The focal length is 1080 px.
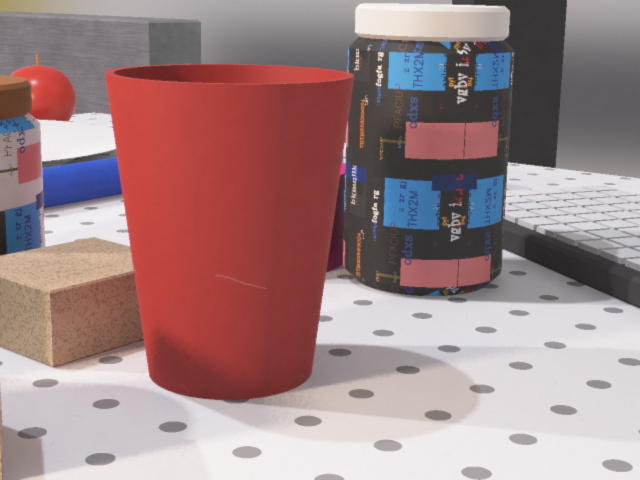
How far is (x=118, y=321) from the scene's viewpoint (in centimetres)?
42.1

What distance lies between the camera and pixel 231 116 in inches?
13.32

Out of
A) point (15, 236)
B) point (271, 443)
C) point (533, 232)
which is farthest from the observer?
point (533, 232)

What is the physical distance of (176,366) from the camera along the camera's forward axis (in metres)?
0.37

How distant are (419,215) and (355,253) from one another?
41 mm

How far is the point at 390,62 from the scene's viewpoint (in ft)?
1.57

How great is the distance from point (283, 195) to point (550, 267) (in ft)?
0.78

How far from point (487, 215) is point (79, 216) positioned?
0.28 m

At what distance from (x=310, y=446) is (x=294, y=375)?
49 millimetres

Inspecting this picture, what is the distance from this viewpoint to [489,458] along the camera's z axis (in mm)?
330

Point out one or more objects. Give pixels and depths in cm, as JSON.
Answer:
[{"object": "box", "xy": [68, 301], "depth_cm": 40.0}, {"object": "cup", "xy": [229, 217], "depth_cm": 35.0}]

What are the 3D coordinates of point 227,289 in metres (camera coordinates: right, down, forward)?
(-0.031, 0.016, 0.359)

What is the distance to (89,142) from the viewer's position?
2.906ft

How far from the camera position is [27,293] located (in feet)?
1.32

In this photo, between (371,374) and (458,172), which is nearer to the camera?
(371,374)

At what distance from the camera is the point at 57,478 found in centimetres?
31.2

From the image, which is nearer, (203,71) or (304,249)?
(304,249)

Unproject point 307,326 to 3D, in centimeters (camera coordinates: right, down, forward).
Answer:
(-0.4, 3.1, 38.1)
